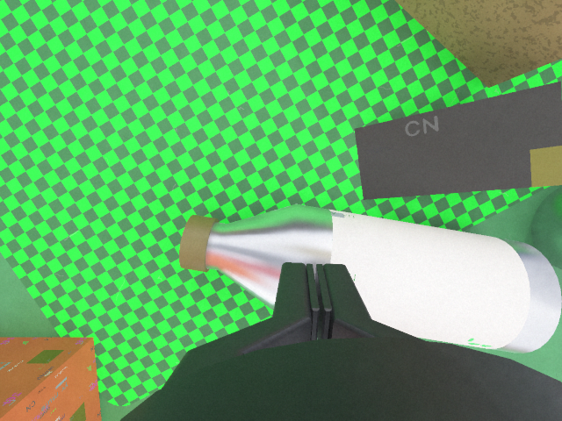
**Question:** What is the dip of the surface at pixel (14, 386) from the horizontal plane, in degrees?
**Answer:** 90°

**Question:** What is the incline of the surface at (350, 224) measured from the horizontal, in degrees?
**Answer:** 62°

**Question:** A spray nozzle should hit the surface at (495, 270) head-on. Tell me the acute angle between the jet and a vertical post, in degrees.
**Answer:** 35°

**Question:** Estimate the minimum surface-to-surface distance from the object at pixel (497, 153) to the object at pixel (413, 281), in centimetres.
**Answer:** 1.6 cm

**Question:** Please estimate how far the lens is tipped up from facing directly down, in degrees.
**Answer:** 8°

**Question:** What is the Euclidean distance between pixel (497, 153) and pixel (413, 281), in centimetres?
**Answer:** 7.7 cm

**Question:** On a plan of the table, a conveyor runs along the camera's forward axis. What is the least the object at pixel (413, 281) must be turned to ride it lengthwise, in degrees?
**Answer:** 84°

